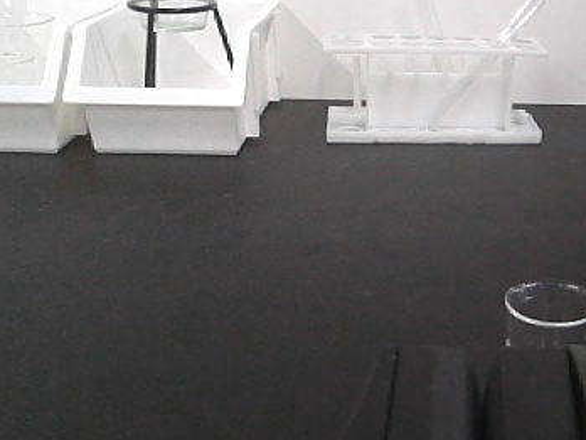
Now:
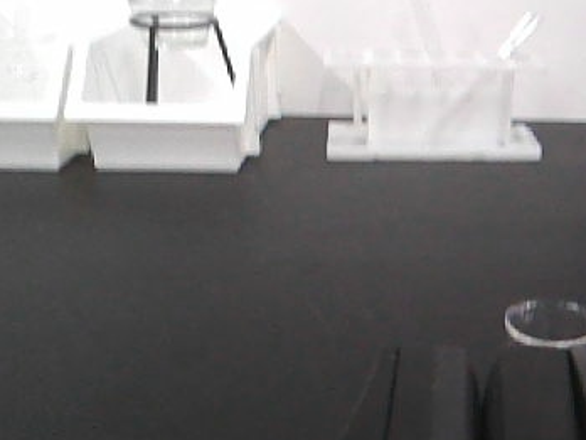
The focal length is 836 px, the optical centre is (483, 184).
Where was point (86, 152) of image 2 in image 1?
[85, 135]
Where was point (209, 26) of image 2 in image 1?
[208, 10]
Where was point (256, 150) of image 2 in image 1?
[255, 133]
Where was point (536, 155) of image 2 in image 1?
[537, 139]
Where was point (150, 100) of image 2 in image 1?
[149, 83]
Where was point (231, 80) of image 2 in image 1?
[230, 63]
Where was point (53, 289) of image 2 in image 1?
[52, 269]
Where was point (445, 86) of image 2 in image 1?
[445, 71]
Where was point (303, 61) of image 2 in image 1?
[303, 46]
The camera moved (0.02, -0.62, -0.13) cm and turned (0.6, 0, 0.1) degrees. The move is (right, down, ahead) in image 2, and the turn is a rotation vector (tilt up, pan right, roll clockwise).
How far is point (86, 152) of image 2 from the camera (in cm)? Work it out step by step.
In image 1: (85, 135)
Lens distortion: small
Corrected for the turn = (85, 135) rotated by (-0.6, 0, -0.1) degrees = (85, 144)
Shift in y = 144 − 152 = -8 px, too small to triangulate
Depth ≈ 79.5 cm
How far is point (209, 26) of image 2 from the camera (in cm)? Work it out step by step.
In image 1: (208, 10)
Lens distortion: small
Corrected for the turn = (208, 10) rotated by (-0.6, 0, -0.1) degrees = (208, 20)
Shift in y = 20 − 26 = -6 px, too small to triangulate
Depth ≈ 79.2 cm
